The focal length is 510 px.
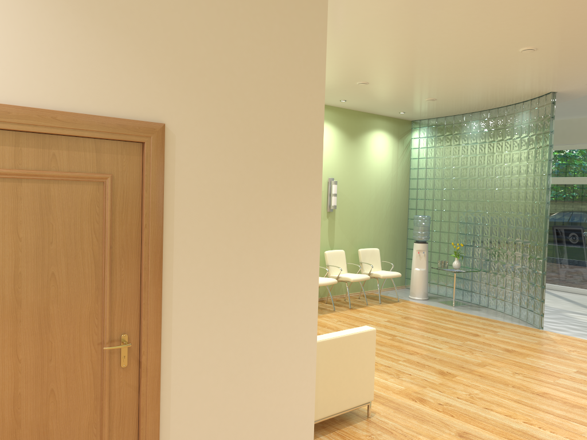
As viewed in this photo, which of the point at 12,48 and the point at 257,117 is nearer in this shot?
the point at 12,48

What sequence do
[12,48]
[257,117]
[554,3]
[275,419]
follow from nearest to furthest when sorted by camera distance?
[12,48], [257,117], [275,419], [554,3]

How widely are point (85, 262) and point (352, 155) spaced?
7.25 metres

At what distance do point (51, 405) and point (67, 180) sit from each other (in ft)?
3.15

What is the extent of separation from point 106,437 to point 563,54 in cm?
543

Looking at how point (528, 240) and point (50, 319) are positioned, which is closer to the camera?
point (50, 319)

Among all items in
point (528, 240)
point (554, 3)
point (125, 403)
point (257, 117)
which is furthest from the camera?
point (528, 240)

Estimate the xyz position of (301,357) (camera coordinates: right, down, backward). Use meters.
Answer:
(0.05, 0.83, -3.05)

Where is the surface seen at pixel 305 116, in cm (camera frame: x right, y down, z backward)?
(7, -61, -297)

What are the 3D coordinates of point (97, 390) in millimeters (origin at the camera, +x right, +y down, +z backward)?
(-884, 768, -2288)

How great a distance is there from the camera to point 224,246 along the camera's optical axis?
8.74 ft

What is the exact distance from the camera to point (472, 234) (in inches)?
352

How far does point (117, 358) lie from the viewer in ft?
7.68

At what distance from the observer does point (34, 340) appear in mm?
2109

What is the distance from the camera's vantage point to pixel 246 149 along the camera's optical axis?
2721 millimetres

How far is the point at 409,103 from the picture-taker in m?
8.25

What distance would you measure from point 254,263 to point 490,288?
6781mm

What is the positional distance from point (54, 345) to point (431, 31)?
13.4 ft

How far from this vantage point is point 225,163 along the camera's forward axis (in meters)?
2.64

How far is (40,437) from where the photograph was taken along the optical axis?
2.15 meters

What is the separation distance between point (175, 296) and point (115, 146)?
2.54 feet

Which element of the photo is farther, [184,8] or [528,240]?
[528,240]

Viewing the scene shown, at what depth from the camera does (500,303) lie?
8295 mm
